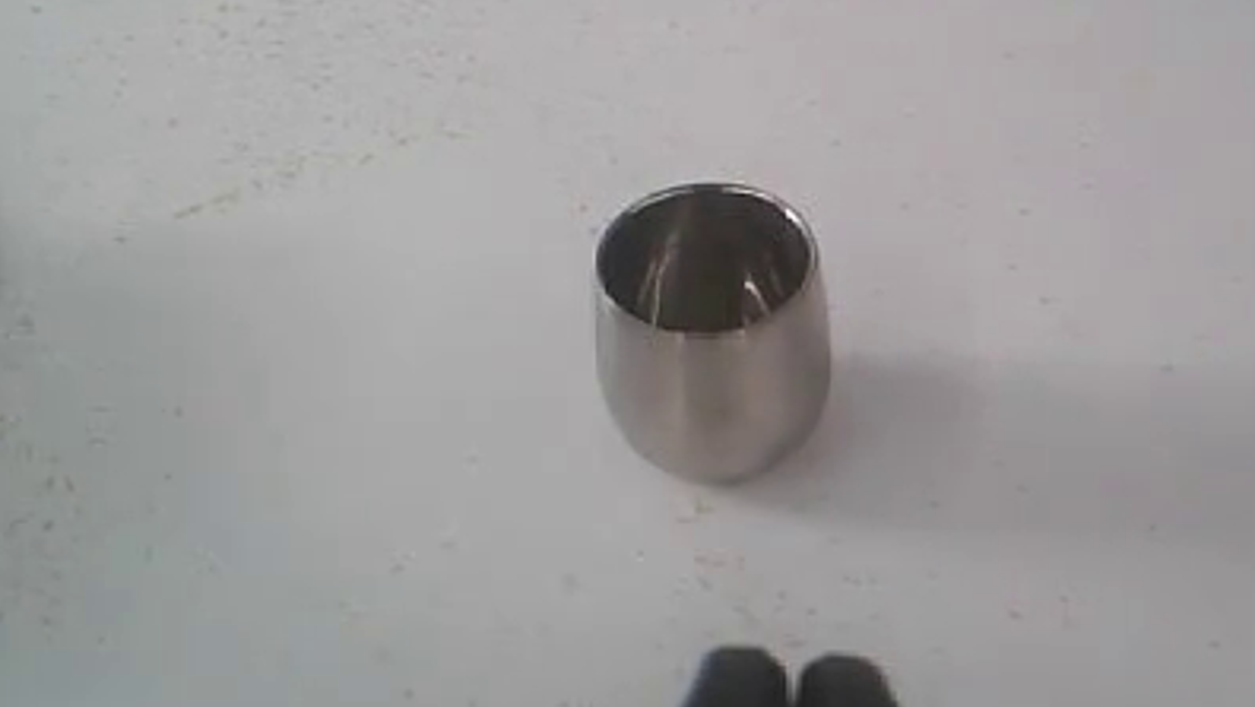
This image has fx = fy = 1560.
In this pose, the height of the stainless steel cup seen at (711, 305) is 76 millimetres.
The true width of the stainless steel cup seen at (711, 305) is 68 millimetres.
